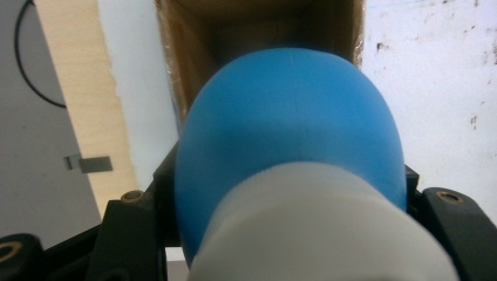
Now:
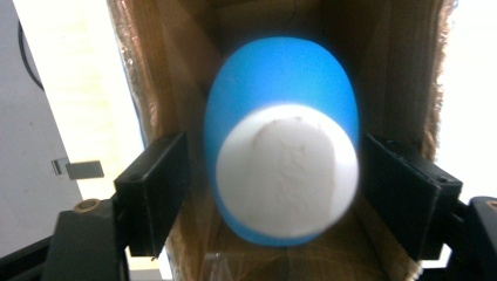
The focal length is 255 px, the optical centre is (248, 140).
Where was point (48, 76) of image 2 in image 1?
[67, 82]
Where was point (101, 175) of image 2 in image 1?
[110, 169]
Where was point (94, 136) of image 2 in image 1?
[105, 134]
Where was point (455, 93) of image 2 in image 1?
[404, 99]
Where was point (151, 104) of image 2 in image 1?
[182, 104]
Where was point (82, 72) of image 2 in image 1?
[98, 79]
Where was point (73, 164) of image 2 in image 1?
[85, 159]
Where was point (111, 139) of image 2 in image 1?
[121, 137]
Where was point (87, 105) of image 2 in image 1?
[101, 108]
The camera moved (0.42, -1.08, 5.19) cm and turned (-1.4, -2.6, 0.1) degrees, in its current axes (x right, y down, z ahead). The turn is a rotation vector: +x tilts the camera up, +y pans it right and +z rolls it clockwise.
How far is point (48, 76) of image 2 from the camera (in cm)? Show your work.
Match in image 1: (67, 82)
Lens distortion: small
With the camera's turn undone = (67, 82) rotated by (1.4, 2.6, -0.1) degrees = (83, 78)
Disparity in x = 83 - 48 = 35 px
Pixels from centre = 83 - 248 = -165 px
Depth = (focal length × move right - pixels from centre × move ahead) / disparity = (255 × 0.42 - (-165) × 5.19) / 35 = (107.1 - (-856.35)) / 35 = 963.45 / 35 = 27.5 cm
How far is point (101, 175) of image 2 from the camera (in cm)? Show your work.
Match in image 1: (110, 169)
Lens distortion: small
With the camera's turn undone = (110, 169) rotated by (1.4, 2.6, -0.1) degrees = (125, 162)
Disparity in x = 125 - 101 = 24 px
Pixels from centre = 125 - 248 = -123 px
Depth = (focal length × move right - pixels from centre × move ahead) / disparity = (255 × 0.42 - (-123) × 5.19) / 24 = (107.1 - (-638.37)) / 24 = 745.47 / 24 = 31.1 cm
